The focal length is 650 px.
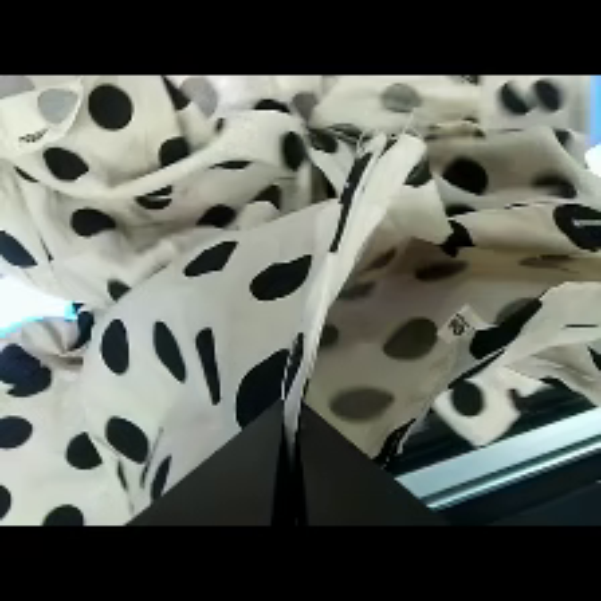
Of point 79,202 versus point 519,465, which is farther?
point 519,465

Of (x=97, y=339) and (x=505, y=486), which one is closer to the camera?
(x=97, y=339)

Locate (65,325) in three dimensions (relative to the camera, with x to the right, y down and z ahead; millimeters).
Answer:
(-136, 9, 406)

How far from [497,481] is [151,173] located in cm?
36.7

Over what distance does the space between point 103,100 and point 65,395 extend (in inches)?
7.37

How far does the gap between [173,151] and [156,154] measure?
0.010 meters

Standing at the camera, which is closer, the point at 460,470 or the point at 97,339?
the point at 97,339

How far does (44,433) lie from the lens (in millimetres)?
416

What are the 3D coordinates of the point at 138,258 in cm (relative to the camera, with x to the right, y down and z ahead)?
(-8.7, -3.3, 39.4)

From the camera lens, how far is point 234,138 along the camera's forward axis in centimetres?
41.0

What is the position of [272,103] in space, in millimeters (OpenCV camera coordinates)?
(-6, -142, 436)

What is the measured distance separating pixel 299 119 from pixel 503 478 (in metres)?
0.332

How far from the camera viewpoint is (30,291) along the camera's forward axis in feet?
1.336

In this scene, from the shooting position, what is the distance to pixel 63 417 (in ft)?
1.366

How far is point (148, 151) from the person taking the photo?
41.2 centimetres

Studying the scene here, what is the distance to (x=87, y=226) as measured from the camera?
394mm

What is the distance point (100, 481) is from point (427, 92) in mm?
351

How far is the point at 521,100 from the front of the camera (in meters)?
0.484

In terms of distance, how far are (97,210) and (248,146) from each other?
0.337 ft

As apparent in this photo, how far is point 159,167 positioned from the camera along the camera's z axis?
41.3 cm

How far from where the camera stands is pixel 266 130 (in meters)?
0.413
